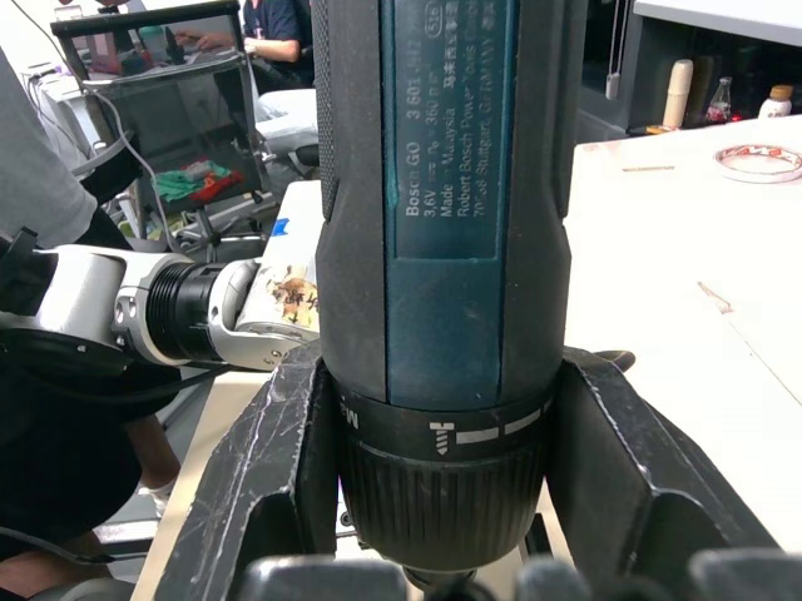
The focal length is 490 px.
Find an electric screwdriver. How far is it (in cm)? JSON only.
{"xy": [446, 97], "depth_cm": 5.9}
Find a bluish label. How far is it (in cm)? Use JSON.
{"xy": [449, 40], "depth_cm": 5.8}
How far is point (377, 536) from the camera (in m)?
0.08
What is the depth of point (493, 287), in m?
0.06
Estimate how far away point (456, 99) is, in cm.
5.9
